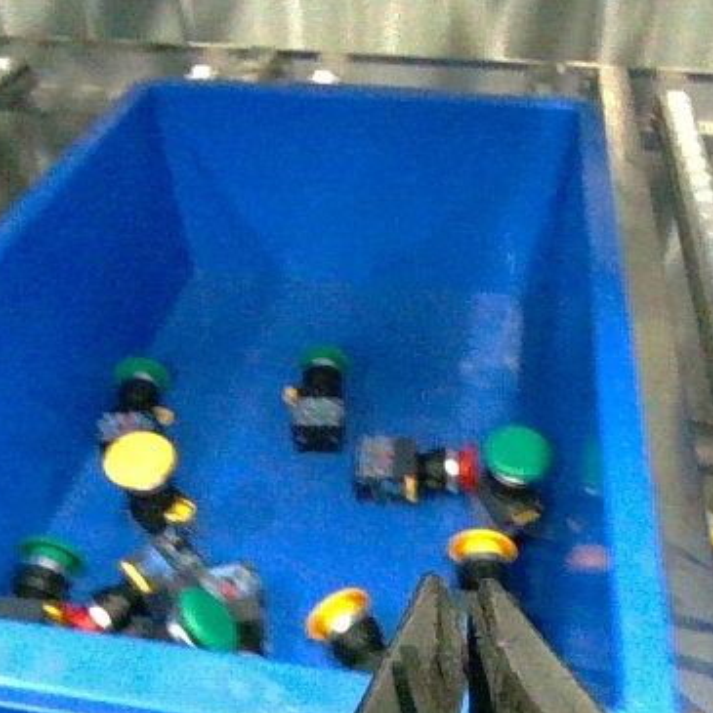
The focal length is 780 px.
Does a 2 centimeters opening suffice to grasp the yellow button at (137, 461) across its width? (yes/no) No.
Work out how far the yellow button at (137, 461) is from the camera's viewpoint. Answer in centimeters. 46.6 centimeters.
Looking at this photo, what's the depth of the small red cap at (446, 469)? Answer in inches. Estimated at 19.3 inches.
